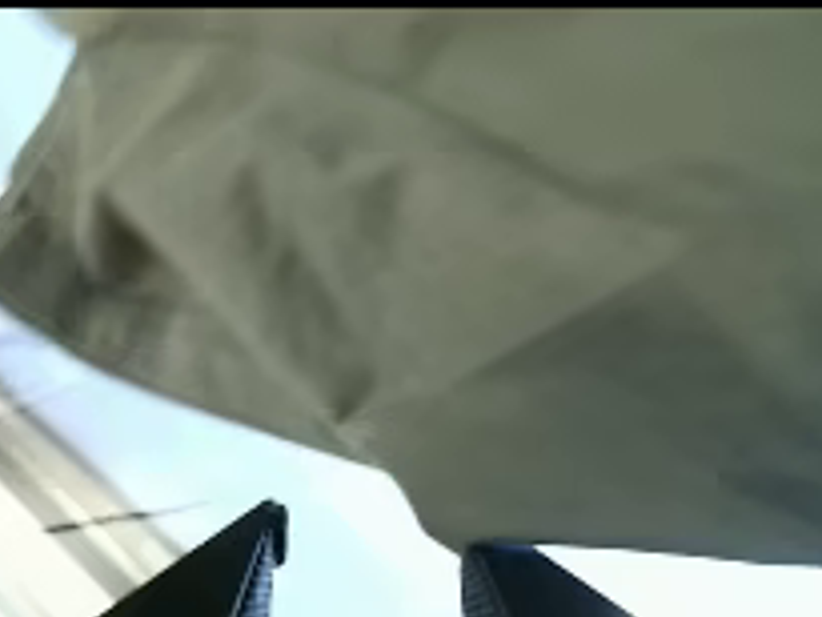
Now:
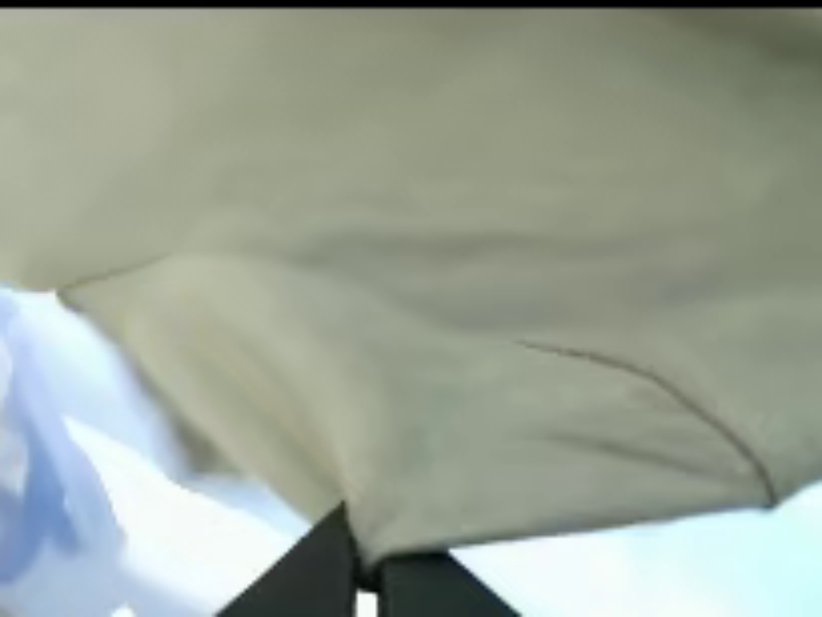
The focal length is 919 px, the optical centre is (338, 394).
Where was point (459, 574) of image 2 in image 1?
on the gripper
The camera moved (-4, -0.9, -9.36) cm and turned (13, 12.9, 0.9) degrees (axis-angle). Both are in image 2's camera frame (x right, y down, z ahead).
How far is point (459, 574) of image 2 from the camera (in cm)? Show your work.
Same point in image 1: it moves with the camera, so can't triangulate
Depth ~ 13.4 cm
